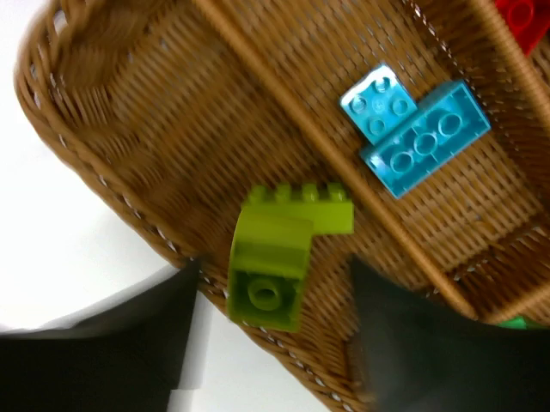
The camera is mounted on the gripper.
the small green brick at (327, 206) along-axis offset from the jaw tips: 45 millimeters
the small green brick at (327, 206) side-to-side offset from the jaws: Right: 29 millimeters
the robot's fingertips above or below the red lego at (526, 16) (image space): Below
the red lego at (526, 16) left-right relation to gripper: Right
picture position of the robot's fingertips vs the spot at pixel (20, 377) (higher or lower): Higher
